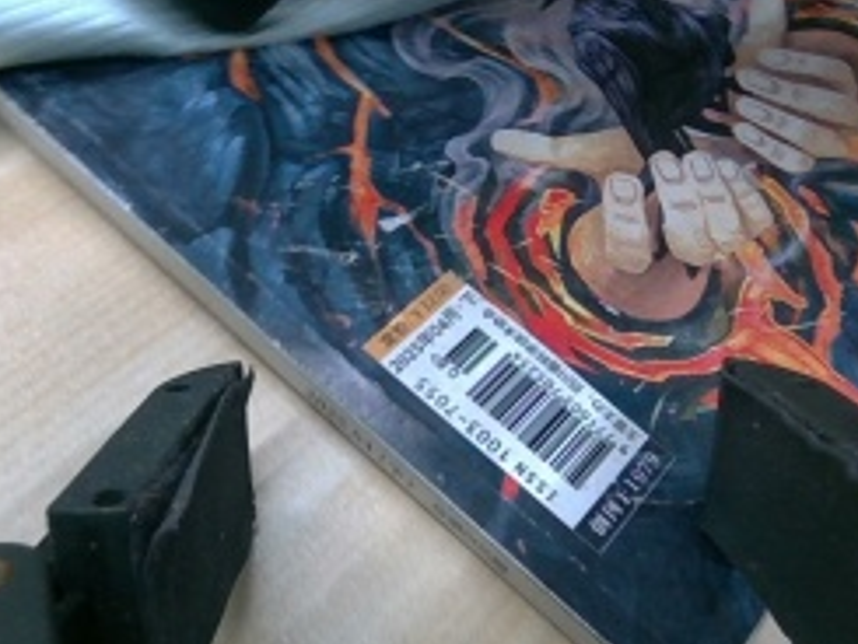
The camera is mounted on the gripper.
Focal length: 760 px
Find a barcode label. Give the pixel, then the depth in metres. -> (520,400), 0.116m
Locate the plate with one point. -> Not in frame.
